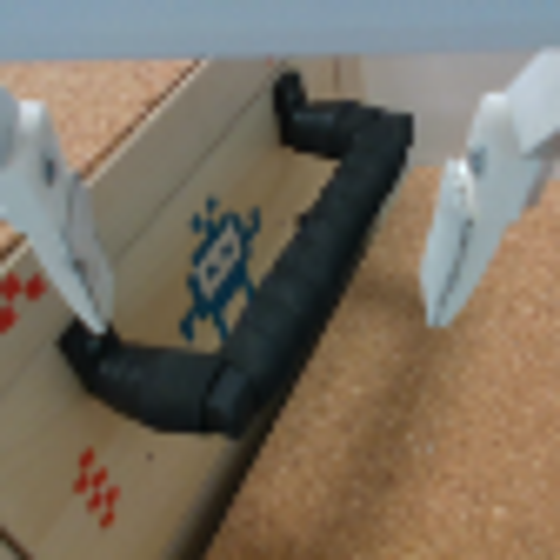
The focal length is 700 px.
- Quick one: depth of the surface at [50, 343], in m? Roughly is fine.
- Relative to the camera, the surface at [50, 343] sits at a depth of 0.28 m.
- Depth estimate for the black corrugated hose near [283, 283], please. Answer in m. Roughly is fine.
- Seen from the camera, the black corrugated hose near [283, 283] lies at a depth of 0.30 m.
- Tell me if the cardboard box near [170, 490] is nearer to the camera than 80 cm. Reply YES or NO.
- YES
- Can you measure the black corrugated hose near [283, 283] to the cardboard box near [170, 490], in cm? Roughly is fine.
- The actual distance between the black corrugated hose near [283, 283] and the cardboard box near [170, 490] is close to 15 cm.
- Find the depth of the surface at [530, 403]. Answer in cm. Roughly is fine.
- From where the picture was taken, the surface at [530, 403] is about 41 cm away.
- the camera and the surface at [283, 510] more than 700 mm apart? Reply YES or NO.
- NO
